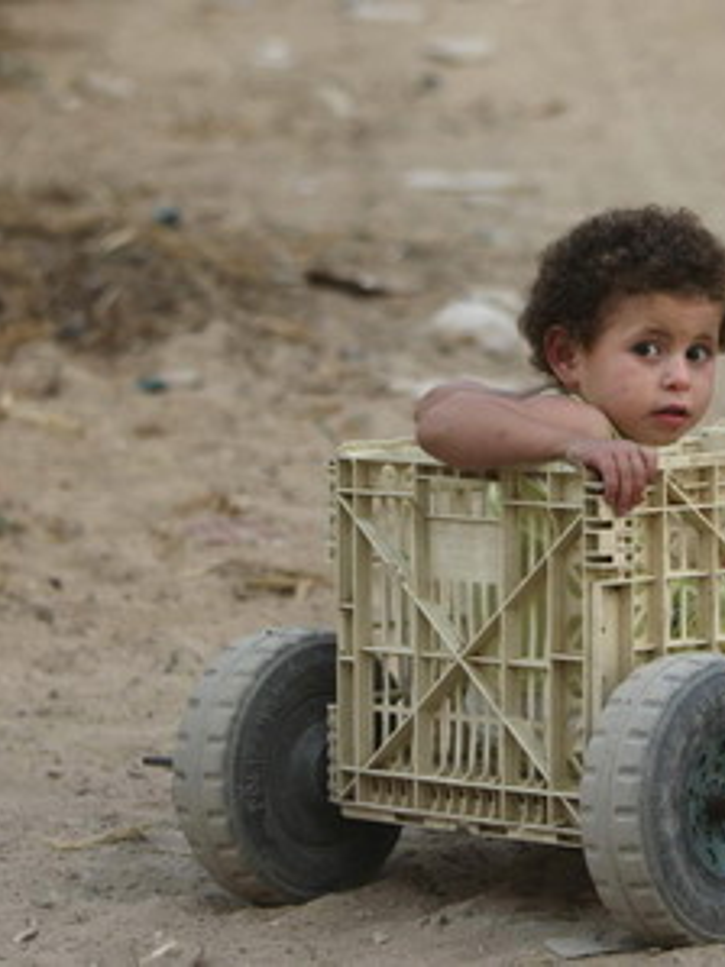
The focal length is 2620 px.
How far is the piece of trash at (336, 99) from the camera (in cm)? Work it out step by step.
Edges: (321, 85), (353, 117)
Actual size ≈ 28.7 cm
Size in the image = √((353 - 321)² + (117 - 85)²) = 45 px
Depth = focal length × actual size / size in the image = 2620 × 28.7 / 45 = 1671.0 cm
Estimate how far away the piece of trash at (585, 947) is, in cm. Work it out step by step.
Edges: (547, 951), (633, 941)
Actual size ≈ 15.4 cm
Size in the image = √((633 - 547)² + (951 - 941)²) = 87 px
Depth = focal length × actual size / size in the image = 2620 × 15.4 / 87 = 463.8 cm
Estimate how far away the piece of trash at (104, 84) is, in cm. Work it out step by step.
Edges: (81, 78), (134, 91)
Actual size ≈ 34.9 cm
Size in the image = √((134 - 81)² + (91 - 78)²) = 55 px
Depth = focal length × actual size / size in the image = 2620 × 34.9 / 55 = 1662.5 cm
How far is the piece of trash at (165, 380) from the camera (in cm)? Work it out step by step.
Edges: (137, 387), (201, 376)
Actual size ≈ 24.9 cm
Size in the image = √((201 - 137)² + (387 - 376)²) = 65 px
Depth = focal length × actual size / size in the image = 2620 × 24.9 / 65 = 1003.7 cm
